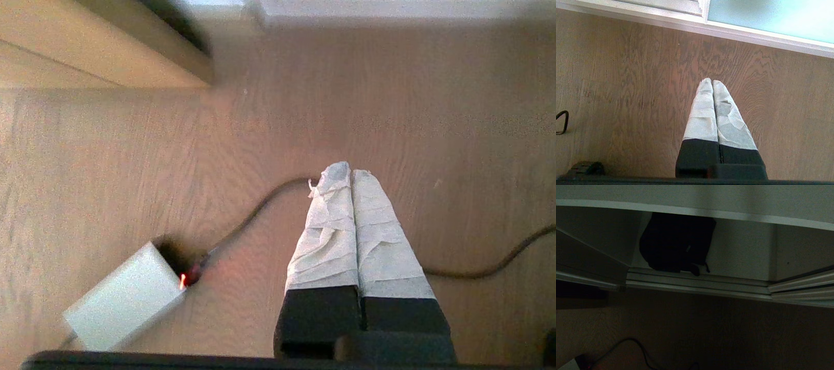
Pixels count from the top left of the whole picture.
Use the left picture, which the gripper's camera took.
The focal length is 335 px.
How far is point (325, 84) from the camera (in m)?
0.571
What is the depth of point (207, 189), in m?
0.596
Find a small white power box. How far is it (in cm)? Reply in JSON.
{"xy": [121, 303], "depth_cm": 56.7}
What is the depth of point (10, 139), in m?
0.621
